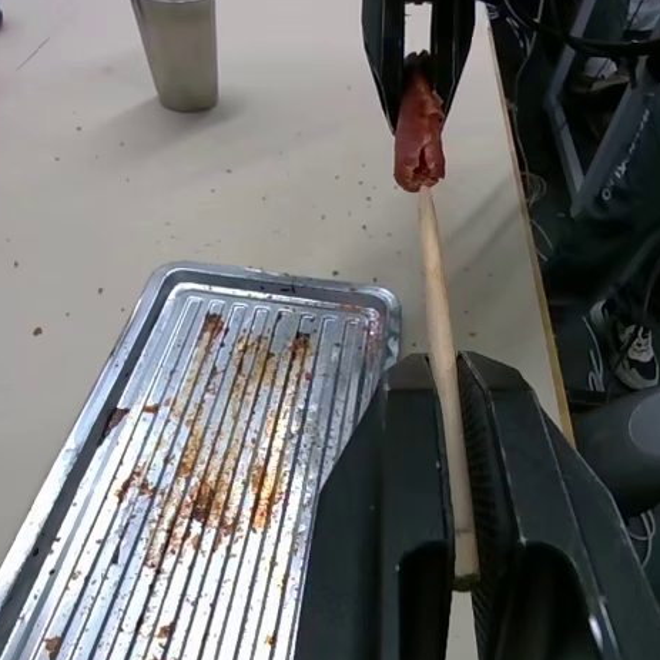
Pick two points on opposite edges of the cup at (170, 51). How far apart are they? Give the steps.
Physical size ≈ 4.9 cm
Endpoints: (146, 52), (216, 50)
Size in the image = √((216 − 146)² + (52 − 50)²) = 70 px
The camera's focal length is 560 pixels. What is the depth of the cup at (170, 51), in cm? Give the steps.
Distance = focal length × physical size ÷ size in the image = 560 × 4.9 ÷ 70 = 39.2 cm
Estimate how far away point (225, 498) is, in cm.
23.7
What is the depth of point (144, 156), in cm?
39.1
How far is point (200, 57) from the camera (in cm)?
40.6
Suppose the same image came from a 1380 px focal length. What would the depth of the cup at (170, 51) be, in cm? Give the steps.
Distance = focal length × physical size ÷ size in the image = 1380 × 4.9 ÷ 70 = 96.6 cm
